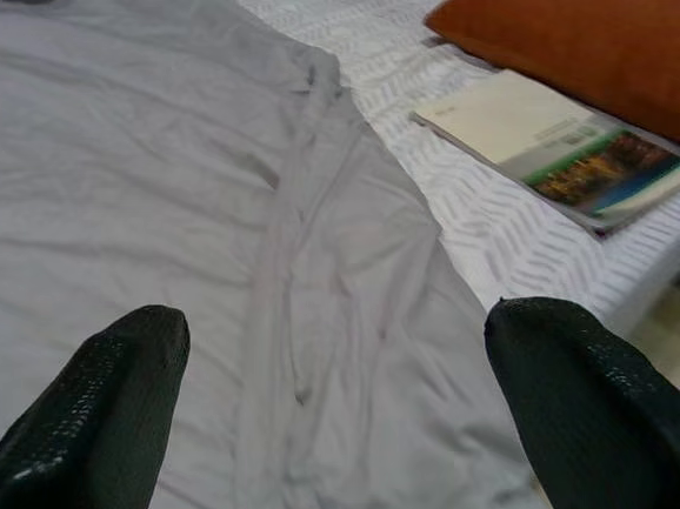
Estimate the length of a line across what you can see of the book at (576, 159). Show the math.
Physical size ≈ 28.3 cm
Edges: (457, 93), (655, 203)
Size in pixels = √((655 − 457)² + (203 − 93)²) = 227 px
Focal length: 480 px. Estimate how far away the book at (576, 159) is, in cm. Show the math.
Distance from the camera = focal length × physical size ÷ size in pixels = 480 × 28.3 ÷ 227 = 59.8 cm
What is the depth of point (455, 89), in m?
0.664
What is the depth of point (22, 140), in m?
0.519
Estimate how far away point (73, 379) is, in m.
0.068
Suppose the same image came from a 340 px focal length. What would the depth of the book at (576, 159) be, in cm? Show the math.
Distance from the camera = focal length × physical size ÷ size in pixels = 340 × 28.3 ÷ 227 = 42.4 cm
